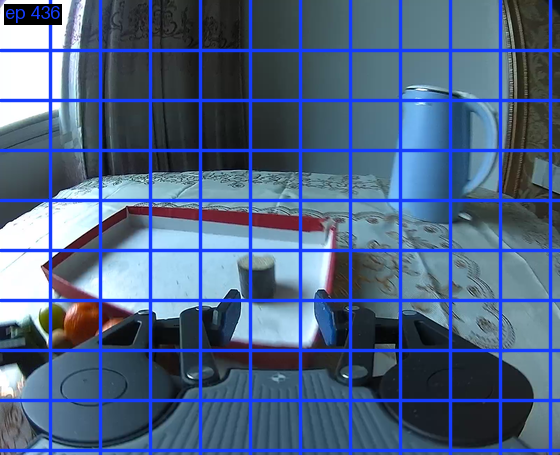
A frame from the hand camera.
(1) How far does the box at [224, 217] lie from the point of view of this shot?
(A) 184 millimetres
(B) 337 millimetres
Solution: (B) 337 millimetres
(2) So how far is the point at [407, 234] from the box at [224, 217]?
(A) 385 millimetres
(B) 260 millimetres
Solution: (B) 260 millimetres
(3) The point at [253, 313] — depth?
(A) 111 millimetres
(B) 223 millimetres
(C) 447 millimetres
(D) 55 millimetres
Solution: (B) 223 millimetres
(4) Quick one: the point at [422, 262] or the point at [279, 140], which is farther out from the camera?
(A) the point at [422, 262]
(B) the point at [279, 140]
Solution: (B) the point at [279, 140]
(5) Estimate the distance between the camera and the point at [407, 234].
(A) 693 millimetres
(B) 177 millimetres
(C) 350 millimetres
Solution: (C) 350 millimetres
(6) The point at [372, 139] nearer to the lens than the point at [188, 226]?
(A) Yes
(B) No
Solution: (B) No
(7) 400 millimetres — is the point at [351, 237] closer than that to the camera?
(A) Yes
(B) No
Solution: (A) Yes
